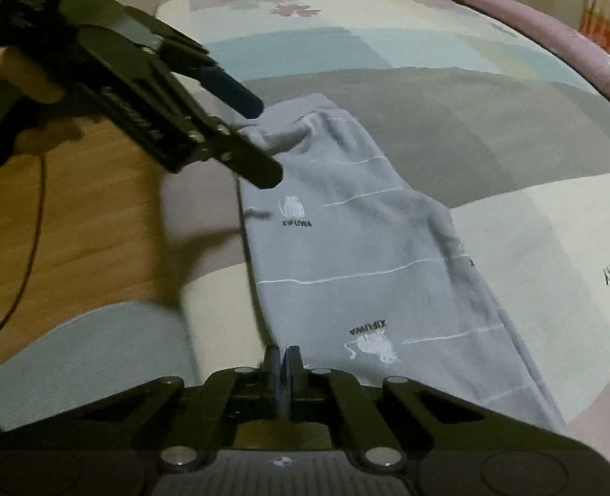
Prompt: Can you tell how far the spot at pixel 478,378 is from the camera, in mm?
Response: It's about 163 mm away.

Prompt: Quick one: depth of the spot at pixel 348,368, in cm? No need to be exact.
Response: Looks like 15 cm.

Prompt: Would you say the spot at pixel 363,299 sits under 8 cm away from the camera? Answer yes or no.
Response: No.

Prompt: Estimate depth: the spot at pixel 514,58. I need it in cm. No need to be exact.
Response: 53 cm.

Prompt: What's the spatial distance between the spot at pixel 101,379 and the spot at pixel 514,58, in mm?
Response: Looks like 795 mm.

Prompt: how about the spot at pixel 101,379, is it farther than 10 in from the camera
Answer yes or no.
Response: No.

